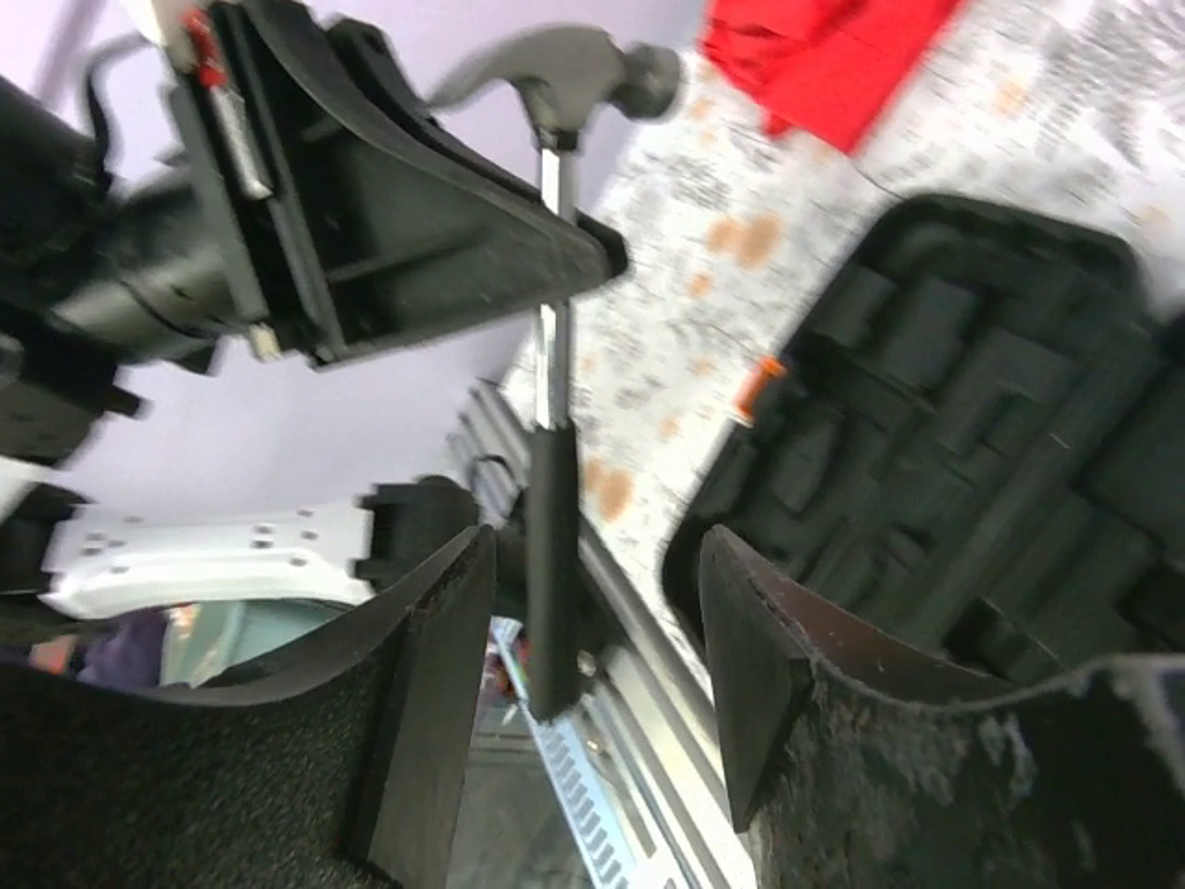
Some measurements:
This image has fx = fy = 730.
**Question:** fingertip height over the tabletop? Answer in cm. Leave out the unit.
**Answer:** 22.1

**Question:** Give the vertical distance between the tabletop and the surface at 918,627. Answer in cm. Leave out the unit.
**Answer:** 2.9

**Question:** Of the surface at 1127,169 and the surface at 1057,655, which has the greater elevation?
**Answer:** surface at 1057,655

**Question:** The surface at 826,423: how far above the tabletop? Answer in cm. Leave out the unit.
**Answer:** 2.0

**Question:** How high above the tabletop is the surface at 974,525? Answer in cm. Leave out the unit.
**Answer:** 3.0

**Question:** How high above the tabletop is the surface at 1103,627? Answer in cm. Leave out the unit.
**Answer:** 2.5

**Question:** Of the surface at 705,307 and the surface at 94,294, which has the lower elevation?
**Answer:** surface at 705,307

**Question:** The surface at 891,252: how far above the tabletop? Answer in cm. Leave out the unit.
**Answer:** 1.6

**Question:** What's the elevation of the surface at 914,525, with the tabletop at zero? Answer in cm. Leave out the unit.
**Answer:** 1.5

